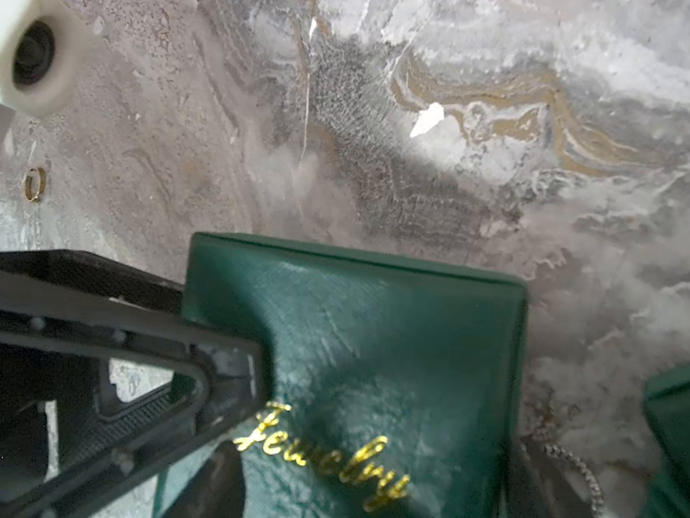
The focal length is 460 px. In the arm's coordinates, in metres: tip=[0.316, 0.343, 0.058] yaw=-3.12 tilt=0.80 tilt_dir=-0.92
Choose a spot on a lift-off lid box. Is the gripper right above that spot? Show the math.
Lift-off lid box: pixel (373, 361)
Going straight down, the gripper lands at: (383, 466)
Gap right in the picture ≈ -0.002 m
Gap up in the picture ≈ 0.020 m
Picture right, in the arm's axes = (cos(yaw), sin(yaw)) = (cos(-3.12), sin(-3.12)) = (-1.000, -0.022)
Picture up, in the arm's axes = (-sin(yaw), cos(yaw)) = (0.022, -1.000)
Move = gap right × picture right + gap up × picture up = -0.002 × (-1.000, -0.022) + 0.020 × (0.022, -1.000) = (0.002, -0.020) m
Goal = tip + move = (0.316, 0.343) + (0.002, -0.020) = (0.318, 0.323) m
Distance to move = √(0.002² + (-0.020)²) = 0.02010 m
Lined up (within 0.02 m)? 0.02010 ≥ 0.02, so no
